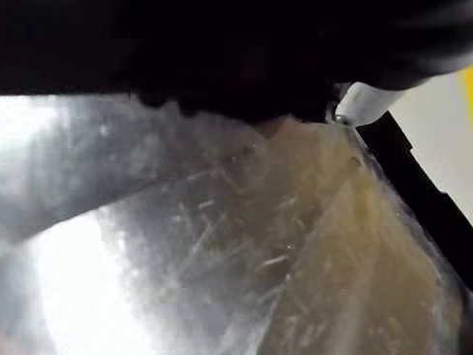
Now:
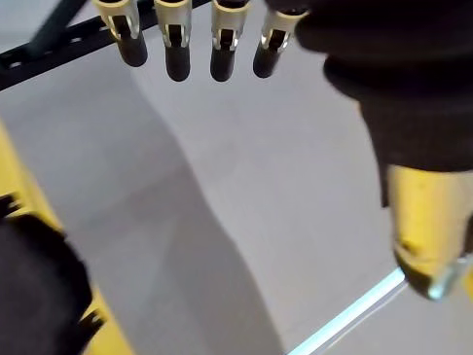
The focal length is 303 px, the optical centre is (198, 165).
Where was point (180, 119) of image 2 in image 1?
hidden
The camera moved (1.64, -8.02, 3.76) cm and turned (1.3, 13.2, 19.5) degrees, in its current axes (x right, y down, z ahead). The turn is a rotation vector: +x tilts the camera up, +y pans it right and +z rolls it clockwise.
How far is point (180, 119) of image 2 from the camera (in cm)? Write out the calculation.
Match in image 1: hidden, so can't triangulate
Depth ≈ 83.2 cm
